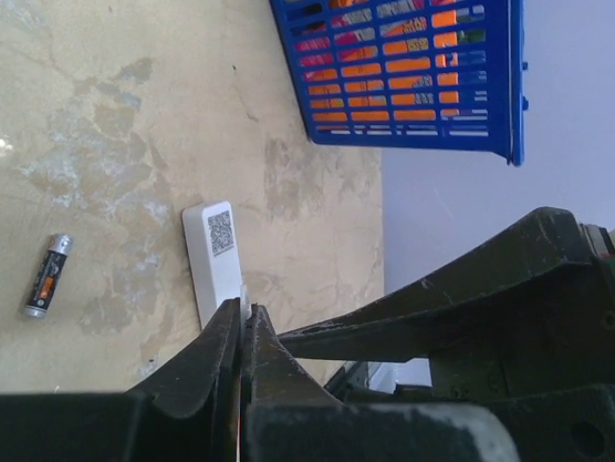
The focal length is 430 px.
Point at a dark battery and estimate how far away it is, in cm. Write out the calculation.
Pixel: (60, 242)
Endpoints: (32, 316), (64, 235)
Span in the image = √((64 - 32)² + (316 - 235)²) = 87 px
Physical span ≈ 4.2 cm
Depth = focal length · physical span / span in the image = 430 · 4.2 / 87 = 20.8 cm
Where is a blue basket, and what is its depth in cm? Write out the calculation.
Pixel: (405, 58)
Endpoints: (290, 67), (524, 67)
Span in the image = 524 - 290 = 234 px
Physical span ≈ 20.7 cm
Depth = focal length · physical span / span in the image = 430 · 20.7 / 234 = 38.0 cm
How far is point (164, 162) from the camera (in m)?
0.289
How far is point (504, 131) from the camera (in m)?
0.362
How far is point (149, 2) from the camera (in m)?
0.274
